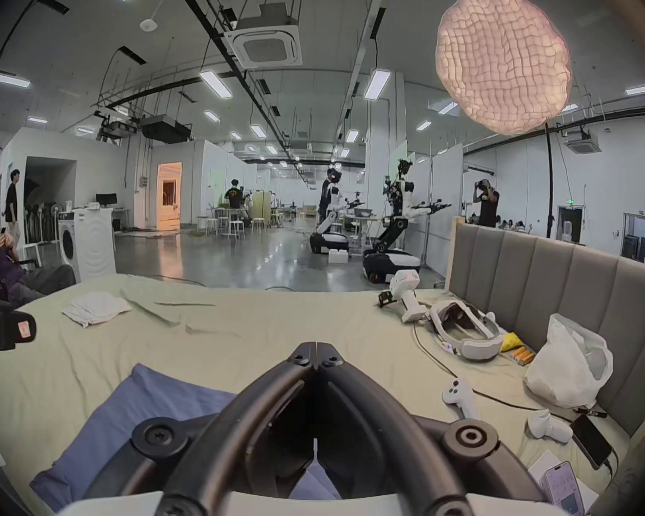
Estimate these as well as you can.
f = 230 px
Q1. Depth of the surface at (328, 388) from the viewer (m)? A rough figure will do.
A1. The depth is 0.08m.

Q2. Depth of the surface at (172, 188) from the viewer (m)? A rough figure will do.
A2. The depth is 6.16m.

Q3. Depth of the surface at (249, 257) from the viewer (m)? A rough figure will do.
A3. The depth is 3.65m.

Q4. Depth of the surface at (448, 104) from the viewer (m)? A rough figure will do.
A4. The depth is 5.23m.

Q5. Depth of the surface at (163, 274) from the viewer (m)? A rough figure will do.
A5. The depth is 2.45m.

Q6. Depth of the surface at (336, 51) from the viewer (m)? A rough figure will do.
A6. The depth is 3.80m.

